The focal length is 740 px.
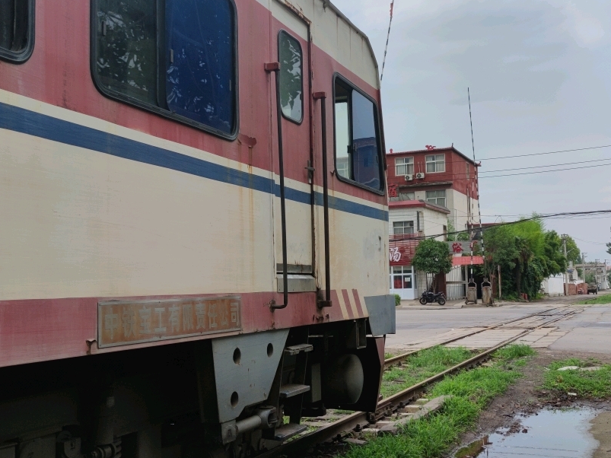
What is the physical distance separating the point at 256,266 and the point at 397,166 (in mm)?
48933

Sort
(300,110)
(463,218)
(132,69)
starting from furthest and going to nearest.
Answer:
(463,218) → (300,110) → (132,69)

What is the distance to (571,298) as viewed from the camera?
59.1 meters

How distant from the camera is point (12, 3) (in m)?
2.96

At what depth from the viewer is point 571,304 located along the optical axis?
43882mm

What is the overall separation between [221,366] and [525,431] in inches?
187

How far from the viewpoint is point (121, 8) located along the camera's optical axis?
3625mm

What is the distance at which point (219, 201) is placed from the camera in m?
4.19

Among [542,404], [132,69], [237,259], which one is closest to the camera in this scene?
[132,69]

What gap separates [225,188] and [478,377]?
755 cm

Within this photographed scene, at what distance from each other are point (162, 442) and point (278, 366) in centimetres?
84

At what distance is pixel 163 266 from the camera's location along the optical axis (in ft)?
12.0

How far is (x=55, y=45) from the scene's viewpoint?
312 centimetres

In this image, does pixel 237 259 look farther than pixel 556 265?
No

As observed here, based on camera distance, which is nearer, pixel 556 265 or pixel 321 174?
pixel 321 174

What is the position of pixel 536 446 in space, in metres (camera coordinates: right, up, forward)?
(2.23, -2.10, 7.02)

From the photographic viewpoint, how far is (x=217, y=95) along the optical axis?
4.31m

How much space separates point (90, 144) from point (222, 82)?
130 cm

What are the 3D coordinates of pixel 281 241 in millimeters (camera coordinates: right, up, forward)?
(-151, -81, 4849)

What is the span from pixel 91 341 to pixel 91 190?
630mm

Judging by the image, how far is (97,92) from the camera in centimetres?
333

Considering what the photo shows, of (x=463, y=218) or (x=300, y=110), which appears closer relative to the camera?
(x=300, y=110)

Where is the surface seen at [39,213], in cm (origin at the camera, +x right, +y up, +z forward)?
(-101, 6, 294)
